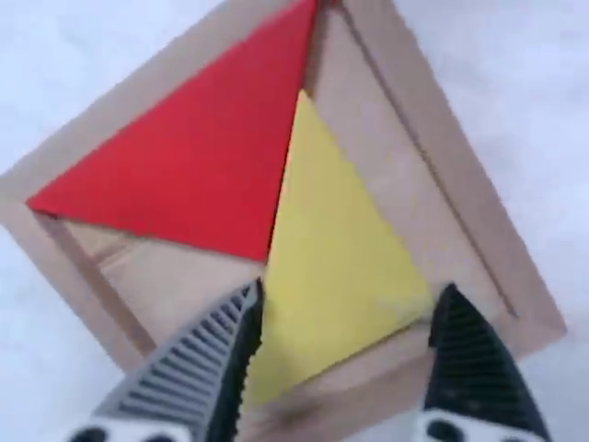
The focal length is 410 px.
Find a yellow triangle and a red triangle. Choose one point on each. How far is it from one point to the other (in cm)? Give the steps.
Yellow triangle: pixel (337, 267), depth ~ 11.6 cm
Red triangle: pixel (184, 176), depth ~ 11.2 cm
Difference in the image plane ~ 4.9 cm
Depth difference = 11.6 - 11.2 = 0.4 cm
Distance = sqrt(difference in the image plane**2 + depth difference**2) = sqrt(4.9**2 + 0.4**2) = 4.9 cm
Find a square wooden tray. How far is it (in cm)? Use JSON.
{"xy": [84, 267], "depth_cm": 12.4}
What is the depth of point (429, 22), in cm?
9.6
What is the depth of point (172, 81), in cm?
10.6
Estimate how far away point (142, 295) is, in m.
0.129
